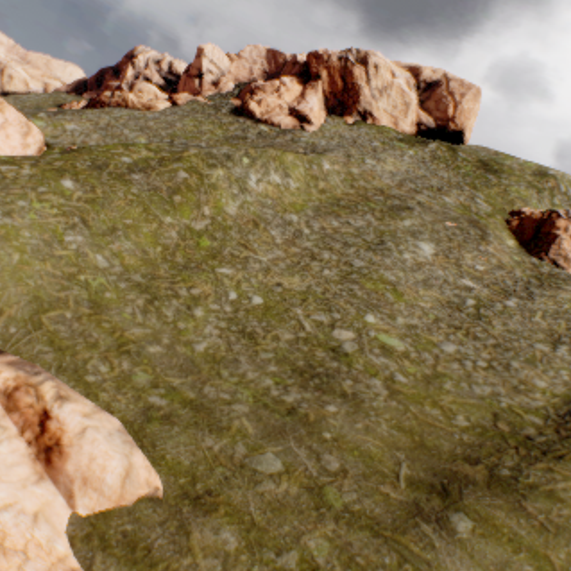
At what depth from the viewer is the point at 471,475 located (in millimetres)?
22288

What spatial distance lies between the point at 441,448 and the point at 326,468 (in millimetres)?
5597

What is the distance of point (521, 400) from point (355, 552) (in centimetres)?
1568

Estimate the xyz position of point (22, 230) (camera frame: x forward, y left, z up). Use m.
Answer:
(30.08, 14.27, 3.06)

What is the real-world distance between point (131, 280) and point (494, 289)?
27569mm

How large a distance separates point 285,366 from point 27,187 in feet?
62.8

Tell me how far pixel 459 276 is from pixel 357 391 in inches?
855

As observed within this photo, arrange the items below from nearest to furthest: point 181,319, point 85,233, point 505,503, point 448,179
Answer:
1. point 505,503
2. point 181,319
3. point 85,233
4. point 448,179

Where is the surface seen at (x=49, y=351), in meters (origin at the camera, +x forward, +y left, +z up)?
(24.47, 10.24, -2.80)

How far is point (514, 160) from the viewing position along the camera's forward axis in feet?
261

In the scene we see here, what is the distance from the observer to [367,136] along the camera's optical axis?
75.8m

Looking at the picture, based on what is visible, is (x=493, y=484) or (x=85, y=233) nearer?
(x=493, y=484)

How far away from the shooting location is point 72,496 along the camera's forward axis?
16988 millimetres

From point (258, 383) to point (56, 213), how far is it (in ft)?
53.2

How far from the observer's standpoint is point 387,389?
2826 centimetres

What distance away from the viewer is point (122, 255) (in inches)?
1327

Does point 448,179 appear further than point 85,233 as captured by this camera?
Yes

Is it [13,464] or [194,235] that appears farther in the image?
[194,235]

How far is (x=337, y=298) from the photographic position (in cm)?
3711

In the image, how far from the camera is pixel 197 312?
31776 millimetres

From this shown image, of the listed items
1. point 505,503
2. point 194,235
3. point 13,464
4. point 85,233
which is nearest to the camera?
point 13,464

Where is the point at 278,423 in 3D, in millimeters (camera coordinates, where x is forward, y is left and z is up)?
(23776, 341, -5510)

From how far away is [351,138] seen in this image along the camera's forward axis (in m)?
73.3
